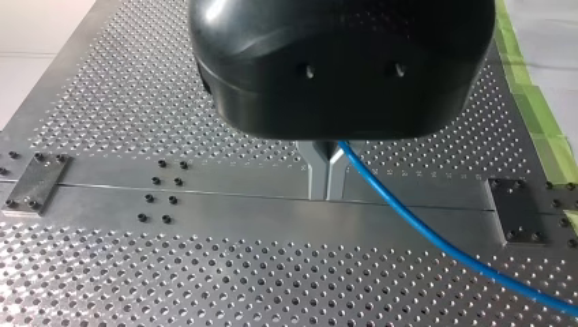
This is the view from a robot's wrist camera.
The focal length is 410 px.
**how far the surface at column 32, row 112 from the surface at column 143, row 106
Measure in cm.**
Approx. 17 cm.

**Work out how far the surface at column 111, row 121 is from the camera's viewpoint. Measure in cm.**
Approx. 63 cm.

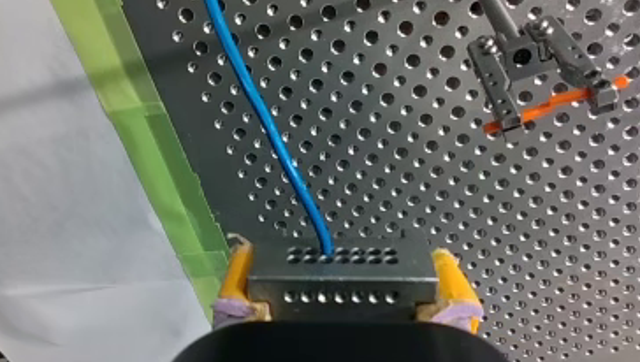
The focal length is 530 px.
**how far the surface at column 635, row 192 from the surface at column 23, row 220
Measure in cm.**
Approx. 46 cm.

**Work out how far the surface at column 554, row 57 is from the camera's viewpoint. Measure in cm.**
Approx. 17 cm.

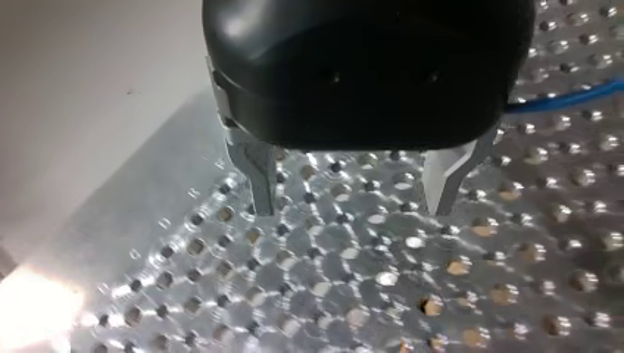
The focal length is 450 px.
**how far the surface at column 576, row 180 from the surface at column 361, row 308
Measure in cm.**
Approx. 10 cm.

**Work out how far the surface at column 321, row 233 is from the camera's viewpoint. Measure in cm.**
Approx. 20 cm.

